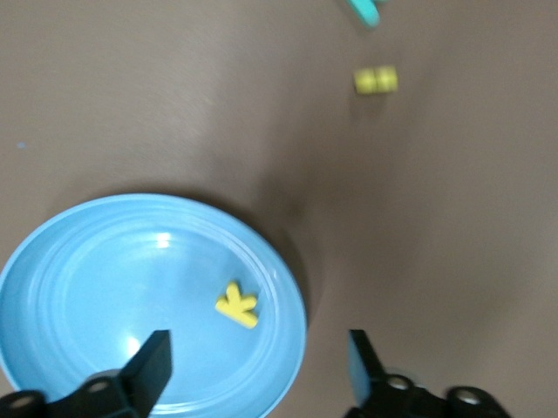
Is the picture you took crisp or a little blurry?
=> A little blurry
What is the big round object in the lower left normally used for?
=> Serving or holding food
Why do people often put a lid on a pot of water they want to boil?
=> A lid keeps the heat in, so the water boils sooner.
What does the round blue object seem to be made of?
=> Shiny plastic
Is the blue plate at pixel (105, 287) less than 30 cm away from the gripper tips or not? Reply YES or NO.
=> YES
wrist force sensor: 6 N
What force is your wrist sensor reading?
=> My wrist sensor is reading 6 N.
